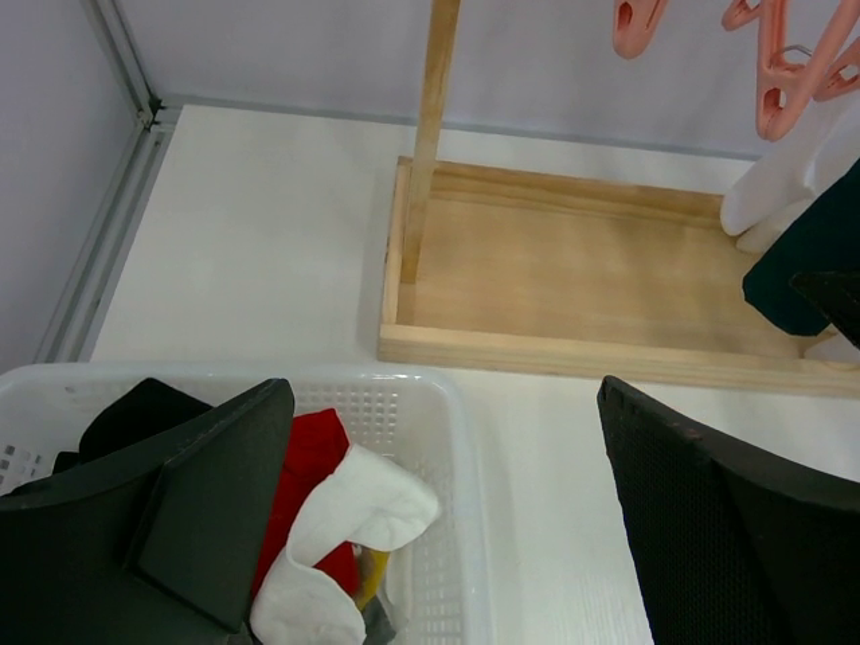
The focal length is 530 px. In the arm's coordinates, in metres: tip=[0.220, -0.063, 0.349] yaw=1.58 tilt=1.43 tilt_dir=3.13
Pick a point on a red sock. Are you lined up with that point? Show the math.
Red sock: pixel (316, 464)
Where the gripper would land if lowered straight down: (394, 549)
Gap right in the picture ~ -0.063 m
Gap up in the picture ~ 0.055 m
Picture right, in the arm's axes = (cos(yaw), sin(yaw)) = (cos(1.58), sin(1.58)) = (-0.009, 1.000)
Picture up, in the arm's axes = (-sin(yaw), cos(yaw)) = (-1.000, -0.009)
Move = gap right * picture right + gap up * picture up = -0.063 * (-0.009, 1.000) + 0.055 * (-1.000, -0.009) = (-0.054, -0.063) m
Goal = tip + move = (0.220, -0.063) + (-0.054, -0.063) = (0.166, -0.126) m
Distance to move = sqrt((-0.054)**2 + (-0.063)**2) = 0.083 m
Lined up (within 0.02 m)? 0.083 >= 0.02, so no
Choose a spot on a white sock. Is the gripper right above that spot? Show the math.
White sock: pixel (364, 511)
Where the gripper would land if lowered straight down: (394, 549)
Gap right in the picture ~ -0.024 m
Gap up in the picture ~ 0.019 m
Picture right, in the arm's axes = (cos(yaw), sin(yaw)) = (cos(1.58), sin(1.58)) = (-0.009, 1.000)
Picture up, in the arm's axes = (-sin(yaw), cos(yaw)) = (-1.000, -0.009)
Move = gap right * picture right + gap up * picture up = -0.024 * (-0.009, 1.000) + 0.019 * (-1.000, -0.009) = (-0.019, -0.024) m
Goal = tip + move = (0.220, -0.063) + (-0.019, -0.024) = (0.201, -0.087) m
Distance to move = sqrt((-0.019)**2 + (-0.024)**2) = 0.031 m
Lined up (within 0.02 m)? 0.031 >= 0.02, so no
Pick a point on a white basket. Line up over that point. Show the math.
White basket: pixel (457, 458)
Where the gripper would land if lowered straight down: (394, 549)
Gap right in the picture ~ 0.041 m
Gap up in the picture ~ 0.055 m
Picture right, in the arm's axes = (cos(yaw), sin(yaw)) = (cos(1.58), sin(1.58)) = (-0.009, 1.000)
Picture up, in the arm's axes = (-sin(yaw), cos(yaw)) = (-1.000, -0.009)
Move = gap right * picture right + gap up * picture up = 0.041 * (-0.009, 1.000) + 0.055 * (-1.000, -0.009) = (-0.055, 0.041) m
Goal = tip + move = (0.220, -0.063) + (-0.055, 0.041) = (0.165, -0.022) m
Distance to move = sqrt((-0.055)**2 + 0.041**2) = 0.069 m
Lined up before the move (within 0.02 m)? 0.069 >= 0.02, so no
